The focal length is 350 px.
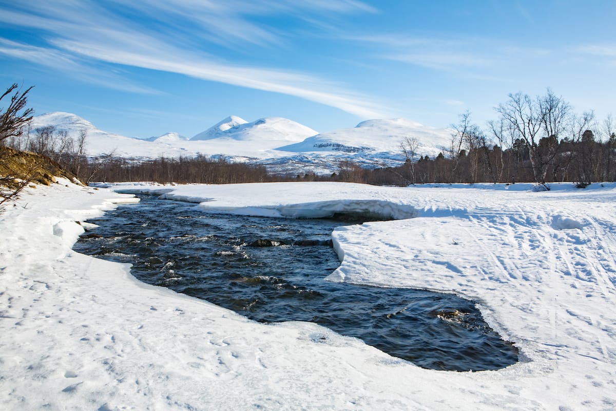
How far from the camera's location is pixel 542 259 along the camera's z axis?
8.47 meters

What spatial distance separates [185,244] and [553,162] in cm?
4457

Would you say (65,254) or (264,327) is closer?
(264,327)

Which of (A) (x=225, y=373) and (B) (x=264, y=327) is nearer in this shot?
(A) (x=225, y=373)

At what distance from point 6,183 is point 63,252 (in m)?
3.53

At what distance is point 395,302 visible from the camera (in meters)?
7.10

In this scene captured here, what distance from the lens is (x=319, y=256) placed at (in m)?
11.2

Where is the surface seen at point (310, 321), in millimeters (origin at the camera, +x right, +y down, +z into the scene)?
(49, 2022, 6168)

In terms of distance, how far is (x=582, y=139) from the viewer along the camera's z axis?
42.4 metres

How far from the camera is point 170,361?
402cm

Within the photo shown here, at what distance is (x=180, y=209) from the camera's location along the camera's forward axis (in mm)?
24203

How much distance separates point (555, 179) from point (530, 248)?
37.7 meters

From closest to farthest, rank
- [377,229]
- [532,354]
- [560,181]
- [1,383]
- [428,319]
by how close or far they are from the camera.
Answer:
[1,383] < [532,354] < [428,319] < [377,229] < [560,181]

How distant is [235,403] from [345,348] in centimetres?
217

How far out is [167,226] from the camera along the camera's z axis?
636 inches

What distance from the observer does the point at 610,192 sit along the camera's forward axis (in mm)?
19469

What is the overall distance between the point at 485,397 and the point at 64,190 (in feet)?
100

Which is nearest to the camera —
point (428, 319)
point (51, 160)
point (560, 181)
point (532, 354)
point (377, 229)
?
point (532, 354)

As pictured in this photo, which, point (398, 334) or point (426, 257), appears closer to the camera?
point (398, 334)

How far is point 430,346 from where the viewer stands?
5375mm

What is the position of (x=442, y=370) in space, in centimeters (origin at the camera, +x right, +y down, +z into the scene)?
(178, 218, 466)

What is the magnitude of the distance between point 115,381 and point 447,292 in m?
6.36

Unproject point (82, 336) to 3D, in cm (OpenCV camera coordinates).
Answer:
(-288, 168, 451)
